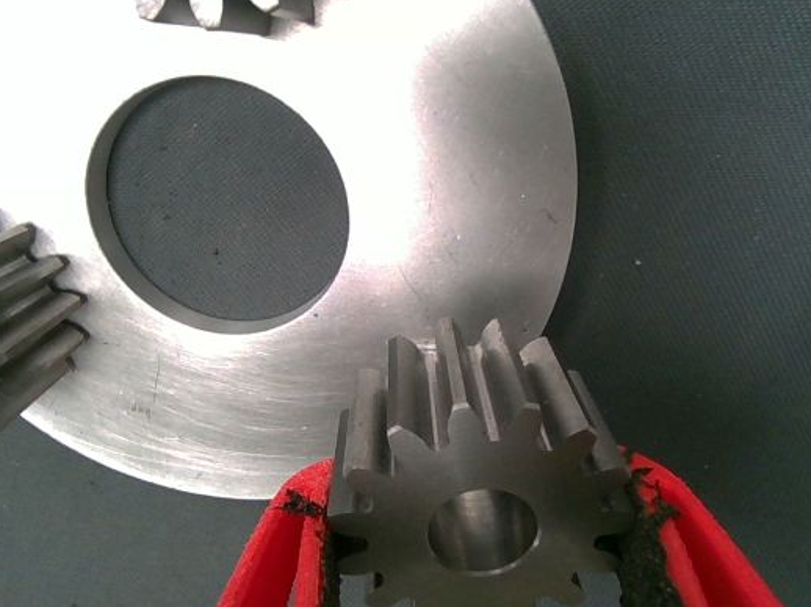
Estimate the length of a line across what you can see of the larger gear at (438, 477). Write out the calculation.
Actual size ≈ 3.9 cm
Opposite edges: (334, 477), (628, 477)
Size in pixels = 628 - 334 = 294 px
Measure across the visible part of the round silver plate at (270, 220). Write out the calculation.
Actual size ≈ 11.1 cm
Opposite edges: (2, 220), (573, 220)
Size in pixels = 573 - 2 = 571 px
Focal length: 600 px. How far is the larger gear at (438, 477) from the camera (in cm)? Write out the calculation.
Distance from the camera = focal length * actual size / size in pixels = 600 * 3.9 / 294 = 8.0 cm
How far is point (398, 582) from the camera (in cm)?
8.4
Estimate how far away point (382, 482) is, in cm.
7.7
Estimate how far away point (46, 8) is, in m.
0.101
